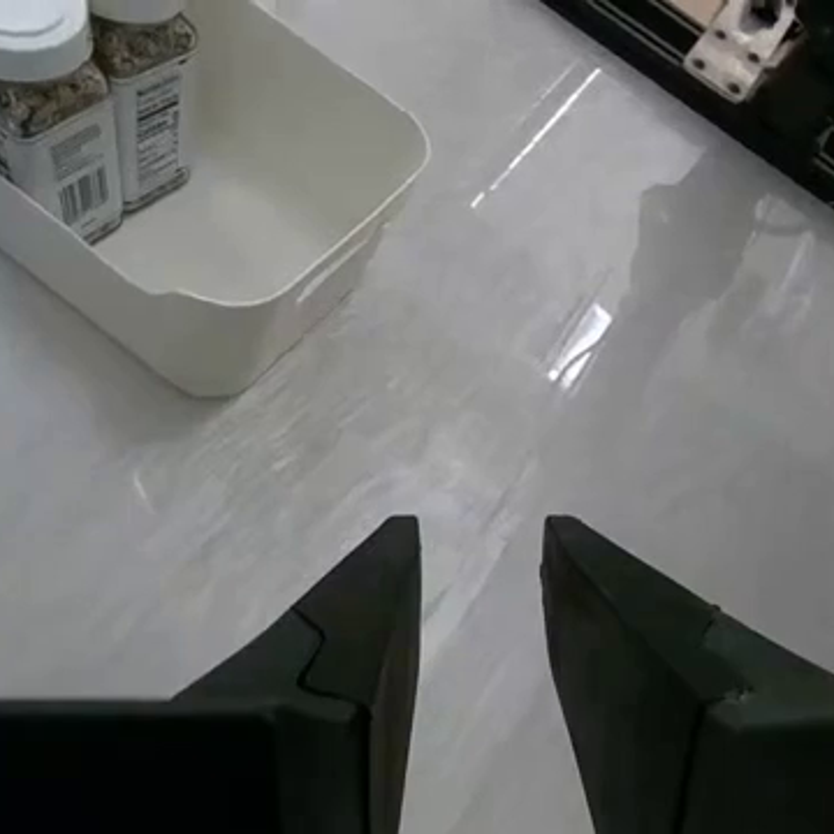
1. Assuming x increases rightward, does the jar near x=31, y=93 have a larger x-coordinate than the image's centre pixel?
no
2. If I slice the image with a vertical cut through the gripper, which piece, right or left, would contain the jar?
left
3. If a hook dragged the white tray near x=225, y=267 horizontally until it reached the nearer side edge of the picture, would it move left or right?
left
